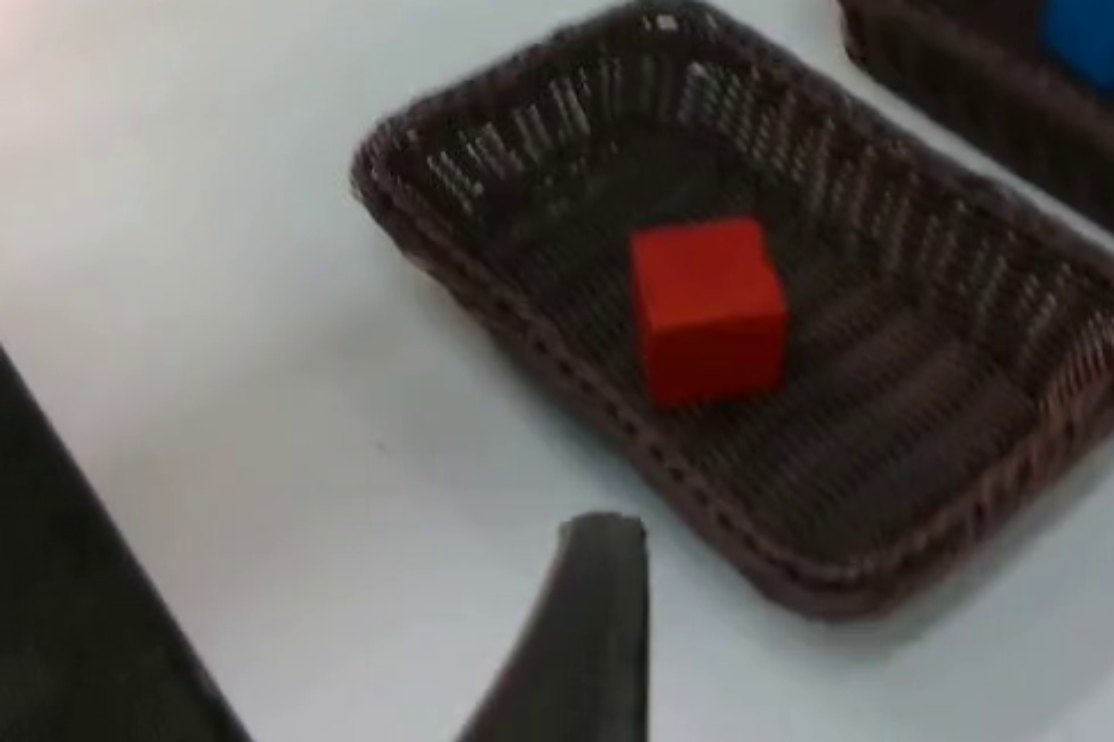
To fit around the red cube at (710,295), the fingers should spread 5 cm.
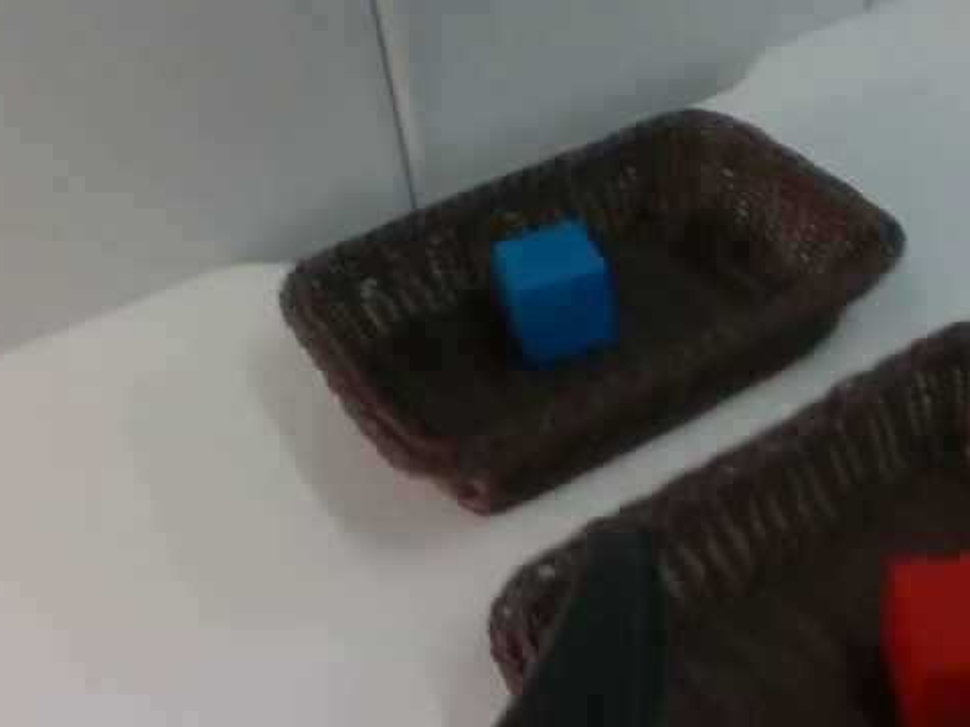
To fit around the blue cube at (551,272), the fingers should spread 5 cm.
